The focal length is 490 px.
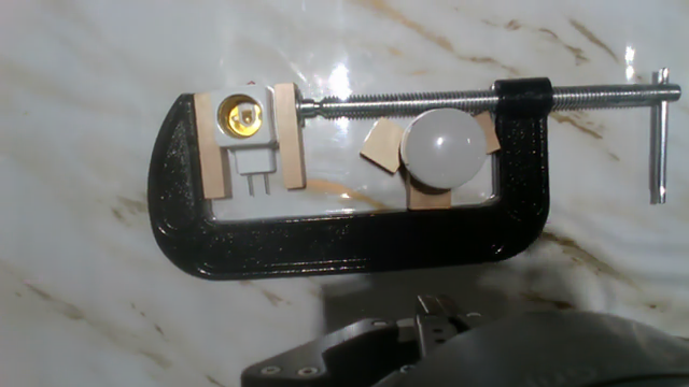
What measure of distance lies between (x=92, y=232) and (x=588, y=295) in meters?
0.39

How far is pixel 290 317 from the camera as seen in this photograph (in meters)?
0.38

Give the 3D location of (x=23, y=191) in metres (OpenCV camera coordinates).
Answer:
(-0.250, -0.003, 0.371)

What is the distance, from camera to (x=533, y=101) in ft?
1.15

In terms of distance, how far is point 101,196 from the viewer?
14.70 inches

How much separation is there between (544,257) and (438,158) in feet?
0.51

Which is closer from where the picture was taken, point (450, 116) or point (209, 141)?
point (450, 116)

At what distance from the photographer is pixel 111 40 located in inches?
14.30

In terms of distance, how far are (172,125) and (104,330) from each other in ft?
0.56

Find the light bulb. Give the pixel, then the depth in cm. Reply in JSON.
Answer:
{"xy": [446, 147], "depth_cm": 28.6}

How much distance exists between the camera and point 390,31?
1.201ft

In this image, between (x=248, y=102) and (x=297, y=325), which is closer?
(x=248, y=102)

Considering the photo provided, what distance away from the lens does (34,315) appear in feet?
1.25

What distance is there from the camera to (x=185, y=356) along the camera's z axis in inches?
15.15

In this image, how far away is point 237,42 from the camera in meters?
0.36

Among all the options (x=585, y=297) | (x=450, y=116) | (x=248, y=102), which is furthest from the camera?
(x=585, y=297)

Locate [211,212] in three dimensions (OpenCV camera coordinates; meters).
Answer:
(-0.107, 0.013, 0.373)

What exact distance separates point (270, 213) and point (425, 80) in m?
0.16
